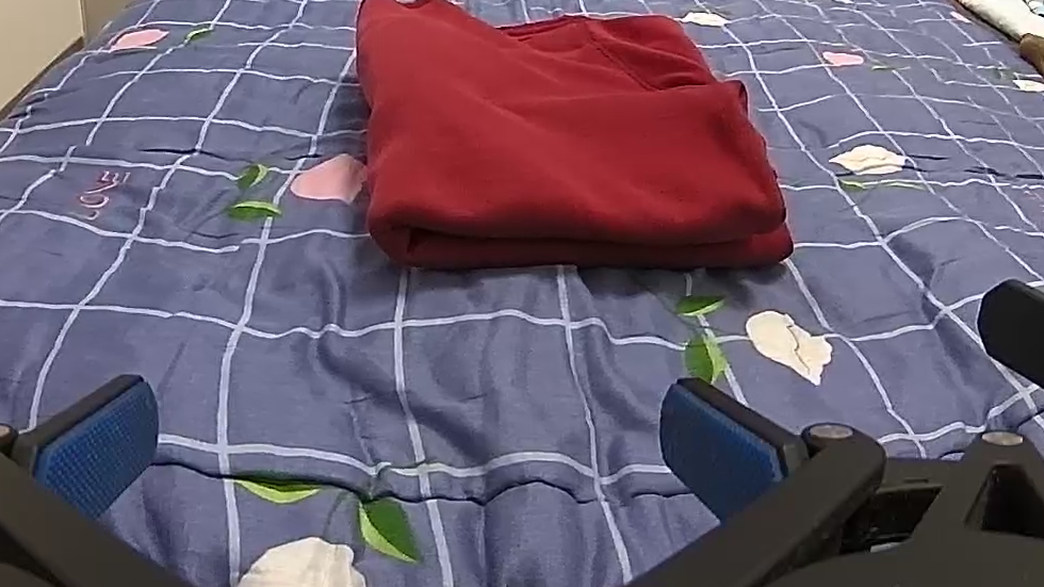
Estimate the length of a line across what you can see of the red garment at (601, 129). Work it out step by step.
Actual span ~ 18.0 cm
Opposite edges: (365, 129), (756, 129)
Span in the image = 756 - 365 = 391 px
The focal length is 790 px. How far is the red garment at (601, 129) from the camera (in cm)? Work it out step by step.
Distance = focal length * actual span / span in the image = 790 * 18.0 / 391 = 36.4 cm
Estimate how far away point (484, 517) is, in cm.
22.9
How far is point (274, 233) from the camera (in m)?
0.357
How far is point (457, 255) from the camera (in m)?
0.319
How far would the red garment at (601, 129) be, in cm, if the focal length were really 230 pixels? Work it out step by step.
Distance = focal length * actual span / span in the image = 230 * 18.0 / 391 = 10.6 cm
